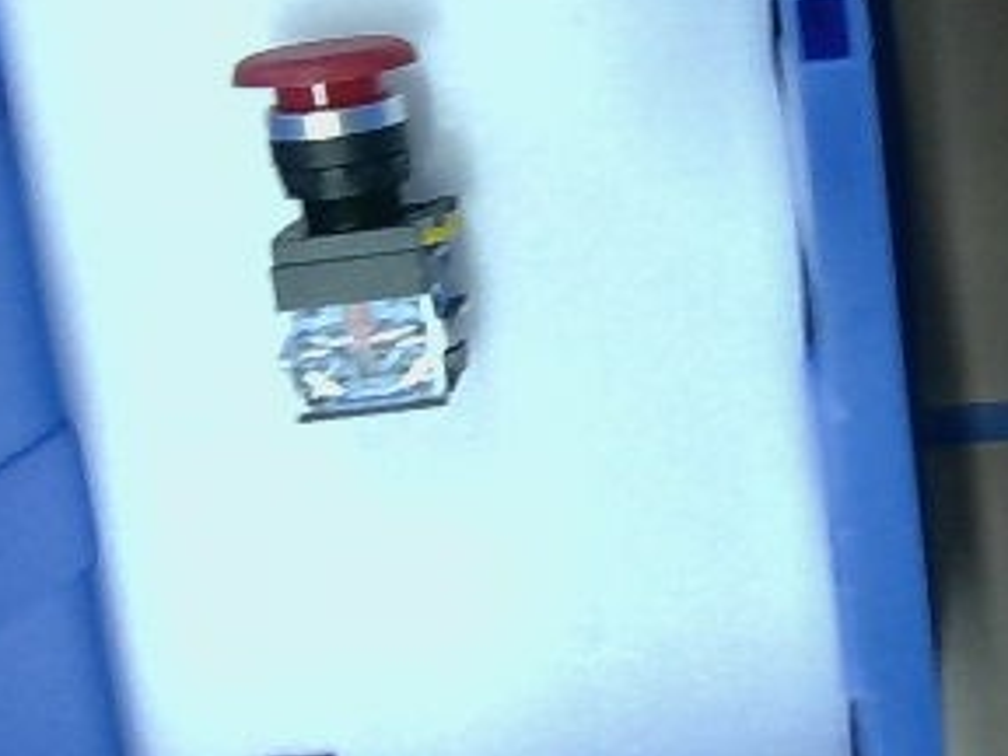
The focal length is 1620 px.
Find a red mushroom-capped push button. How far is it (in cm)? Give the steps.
Pixel: (323, 75)
Endpoints: (236, 83), (396, 67)
Size in pixels = √((396 - 236)² + (83 - 67)²) = 161 px
Actual size ≈ 3.2 cm
Distance from the camera = focal length × actual size / size in pixels = 1620 × 3.2 / 161 = 32.2 cm
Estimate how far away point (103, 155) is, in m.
0.36
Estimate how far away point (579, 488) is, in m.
0.37
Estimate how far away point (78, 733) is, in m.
0.36
